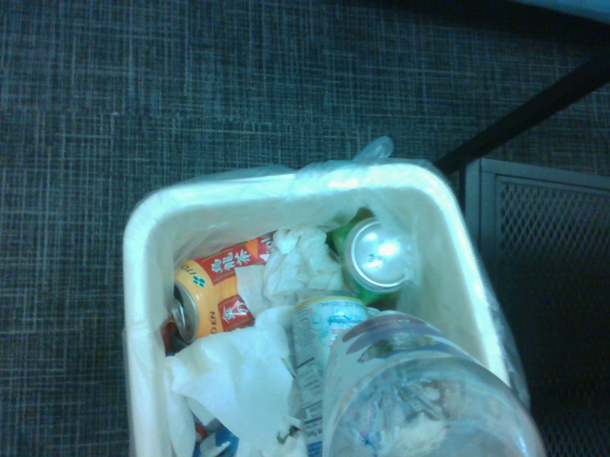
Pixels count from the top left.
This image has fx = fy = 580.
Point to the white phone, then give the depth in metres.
This image doesn't seem to have a white phone in it.
What's the length of the vector from point (x=538, y=159) to point (x=405, y=46)? I need it in metres. Tell me briefly.
About 0.187 metres, straight-line.
Point (x=149, y=261) or point (x=319, y=19): which one is nearer the camera? Tell me briefly.
point (x=149, y=261)
Give me the range from the camera to the green can. I need it in metres. Answer in a sentence.
That's 0.402 metres.
